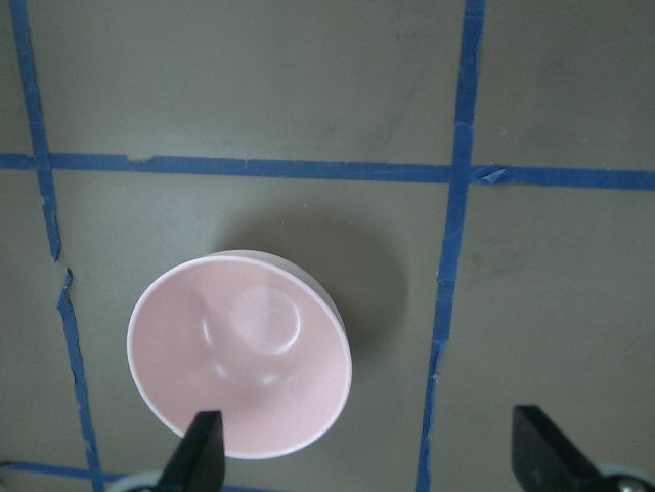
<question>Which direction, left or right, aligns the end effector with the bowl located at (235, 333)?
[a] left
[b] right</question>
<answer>[a] left</answer>
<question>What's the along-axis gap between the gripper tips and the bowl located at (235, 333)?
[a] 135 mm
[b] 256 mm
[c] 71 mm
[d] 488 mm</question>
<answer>[a] 135 mm</answer>
